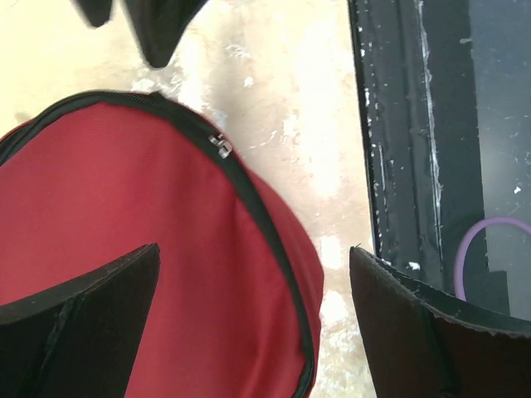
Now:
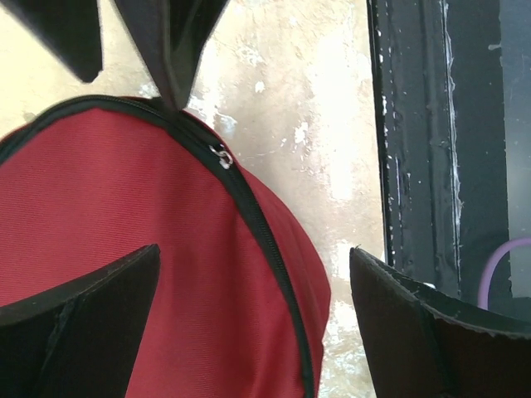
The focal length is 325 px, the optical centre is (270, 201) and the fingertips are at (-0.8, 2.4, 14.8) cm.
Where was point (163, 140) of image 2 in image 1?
[166, 132]
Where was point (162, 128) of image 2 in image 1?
[165, 120]
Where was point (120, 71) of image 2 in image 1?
[112, 69]
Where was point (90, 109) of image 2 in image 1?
[95, 104]
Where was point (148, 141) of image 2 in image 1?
[152, 133]
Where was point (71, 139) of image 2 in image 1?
[77, 134]
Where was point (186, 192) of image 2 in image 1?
[190, 181]
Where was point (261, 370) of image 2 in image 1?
[264, 353]
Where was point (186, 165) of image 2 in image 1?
[188, 155]
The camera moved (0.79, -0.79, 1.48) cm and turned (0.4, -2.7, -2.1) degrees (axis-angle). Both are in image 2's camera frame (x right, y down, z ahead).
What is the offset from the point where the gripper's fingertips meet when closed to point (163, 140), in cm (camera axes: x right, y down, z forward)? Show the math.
In image 1: (166, 132)
Lens distortion: small
Corrected for the turn = (166, 132) rotated by (-0.4, 2.7, 2.1) degrees = (185, 132)
Disparity in x = 185 - 163 = 22 px
Pixels from centre = 185 - 270 = -85 px
Depth = (focal length * move right - pixels from centre * move ahead) / disparity = (325 * 0.79 - (-85) * 1.48) / 22 = (256.75 - (-125.8)) / 22 = 382.55 / 22 = 17.4 cm
Right of the camera = (x - centre x) * depth / focal length = (163 - 270) * 17.4 / 325 = -5.7 cm
Down from the camera = (y - centre y) * depth / focal length = (140 - 201) * 17.4 / 325 = -3.3 cm
From the fingertips = (right, down, depth) - fingertips = (-5.7, -3.3, 17.4) - (-0.8, 2.4, 14.8) = (-4.9, -5.7, 2.6) cm
Between the fingers? no
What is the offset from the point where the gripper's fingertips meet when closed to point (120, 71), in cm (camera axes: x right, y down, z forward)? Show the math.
In image 1: (112, 69)
Lens distortion: small, but there's too little parallax to triangulate reliably
Depth ≈ 30.9 cm
Right of the camera ≈ -14.5 cm
Down from the camera ≈ -12.5 cm
From the fingertips = (right, down, depth) - fingertips = (-14.5, -12.5, 30.9) - (-0.8, 2.4, 14.8) = (-13.7, -14.9, 16.1) cm
Between the fingers? no
